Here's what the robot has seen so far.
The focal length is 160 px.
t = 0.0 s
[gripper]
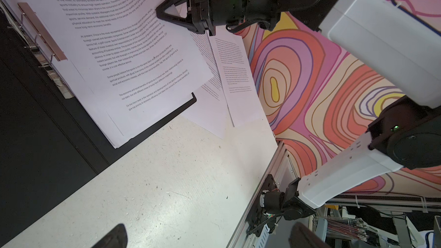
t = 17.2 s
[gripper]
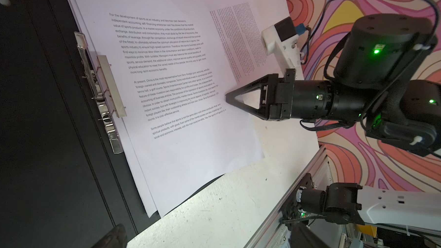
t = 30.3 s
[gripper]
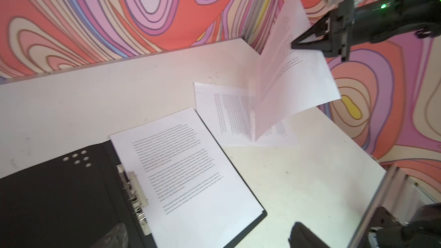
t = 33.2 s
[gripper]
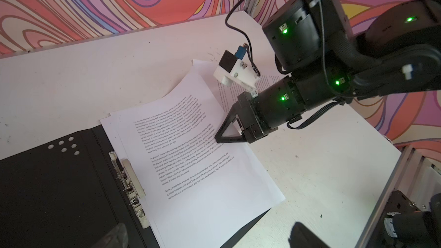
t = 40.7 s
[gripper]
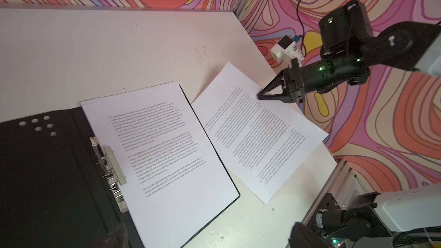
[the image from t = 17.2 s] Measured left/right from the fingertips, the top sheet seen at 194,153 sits 1.9 centimetres to the left.
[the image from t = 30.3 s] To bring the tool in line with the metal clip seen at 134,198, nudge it left.
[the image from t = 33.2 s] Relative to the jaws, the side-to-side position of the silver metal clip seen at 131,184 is 12.5 centimetres to the left.
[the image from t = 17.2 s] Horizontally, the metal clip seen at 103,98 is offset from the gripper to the left.
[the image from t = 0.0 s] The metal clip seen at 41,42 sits 31.1 centimetres from the gripper's fingertips.
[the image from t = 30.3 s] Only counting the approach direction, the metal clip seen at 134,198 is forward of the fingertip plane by 17.2 centimetres.
